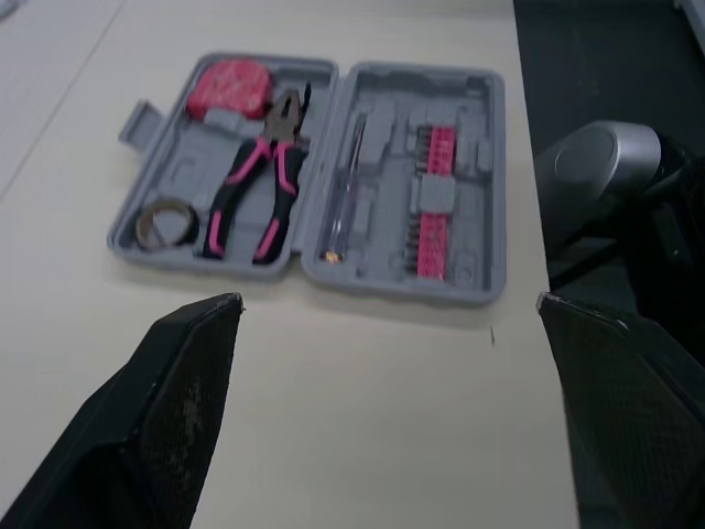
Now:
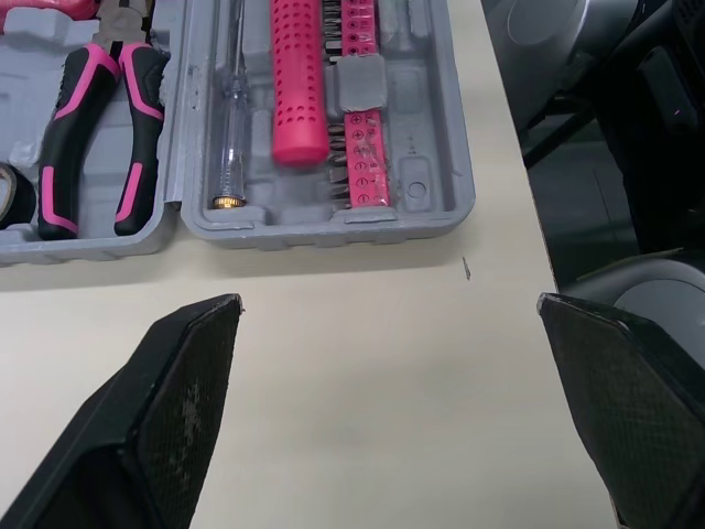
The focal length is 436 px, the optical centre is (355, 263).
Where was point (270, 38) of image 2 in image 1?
[378, 153]
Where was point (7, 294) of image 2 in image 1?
[169, 291]
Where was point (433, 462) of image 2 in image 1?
[446, 468]
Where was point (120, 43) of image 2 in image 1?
[277, 140]
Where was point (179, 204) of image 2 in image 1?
[299, 253]
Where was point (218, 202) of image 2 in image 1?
[325, 255]
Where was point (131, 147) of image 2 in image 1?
[273, 209]
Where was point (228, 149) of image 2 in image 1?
[337, 222]
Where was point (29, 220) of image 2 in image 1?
[194, 244]
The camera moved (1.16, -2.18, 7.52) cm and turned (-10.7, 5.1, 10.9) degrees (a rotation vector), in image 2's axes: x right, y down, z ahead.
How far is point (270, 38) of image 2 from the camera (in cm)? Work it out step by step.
Same point in image 1: (378, 153)
Lens distortion: small
Without the rotation = (378, 153) rotated by (10.7, -5.1, -10.9) degrees = (309, 62)
Shift in x = 309 - 270 = 39 px
Pixels from centre = 309 - 355 = -46 px
Depth = (focal length × move right - pixels from centre × move ahead) / shift = (436 × 1.16 - (-46) × 7.52) / 39 = (505.76 - (-345.92)) / 39 = 851.68 / 39 = 21.8 cm
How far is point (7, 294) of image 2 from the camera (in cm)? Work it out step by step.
Same point in image 1: (169, 291)
Lens distortion: small
Without the rotation = (169, 291) rotated by (10.7, -5.1, -10.9) degrees = (123, 249)
Shift in x = 123 - 7 = 116 px
Pixels from centre = 123 - 355 = -232 px
Depth = (focal length × move right - pixels from centre × move ahead) / shift = (436 × 1.16 - (-232) × 7.52) / 116 = (505.76 - (-1744.64)) / 116 = 2250.4 / 116 = 19.4 cm
